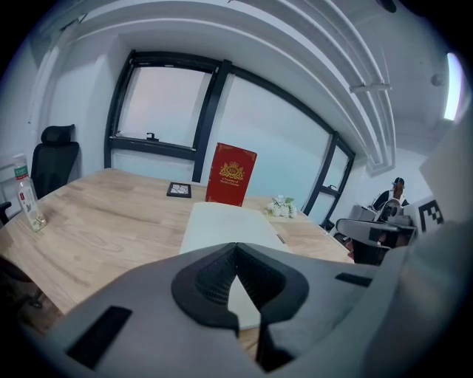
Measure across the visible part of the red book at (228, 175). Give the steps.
True size ≈ 17.3 cm
Edges: (210, 171), (249, 181)
Size in pixels = √((249 − 210)² + (181 − 171)²) = 40 px
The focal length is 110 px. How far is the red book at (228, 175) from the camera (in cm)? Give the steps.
Distance = focal length × true size / size in pixels = 110 × 17.3 / 40 = 47.6 cm
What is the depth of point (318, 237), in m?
0.45
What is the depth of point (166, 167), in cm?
90.3
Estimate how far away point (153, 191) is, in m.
0.45
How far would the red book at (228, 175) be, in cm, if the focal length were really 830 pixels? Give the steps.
Distance = focal length × true size / size in pixels = 830 × 17.3 / 40 = 359.0 cm
